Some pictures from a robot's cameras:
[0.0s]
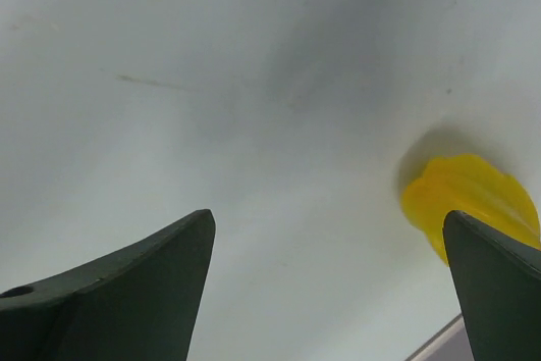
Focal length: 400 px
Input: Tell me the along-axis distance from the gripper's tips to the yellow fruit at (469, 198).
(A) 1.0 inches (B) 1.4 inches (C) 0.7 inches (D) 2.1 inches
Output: D
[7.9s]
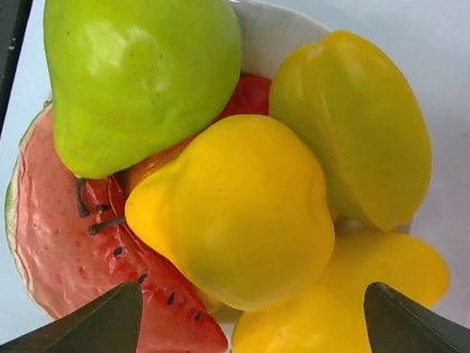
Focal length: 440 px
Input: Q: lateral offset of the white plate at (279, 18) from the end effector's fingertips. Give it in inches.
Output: 0.5 inches to the right.
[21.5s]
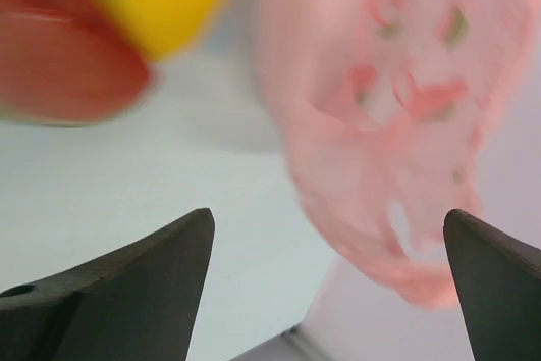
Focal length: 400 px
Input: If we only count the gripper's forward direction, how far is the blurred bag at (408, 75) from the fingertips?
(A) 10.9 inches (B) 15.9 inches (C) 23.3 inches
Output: A
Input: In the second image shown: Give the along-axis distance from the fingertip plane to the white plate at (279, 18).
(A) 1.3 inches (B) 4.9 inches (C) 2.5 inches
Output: B
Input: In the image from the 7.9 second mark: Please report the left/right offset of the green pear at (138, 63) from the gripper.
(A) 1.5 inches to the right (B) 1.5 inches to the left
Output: B
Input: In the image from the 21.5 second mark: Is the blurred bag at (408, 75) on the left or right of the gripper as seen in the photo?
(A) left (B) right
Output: B
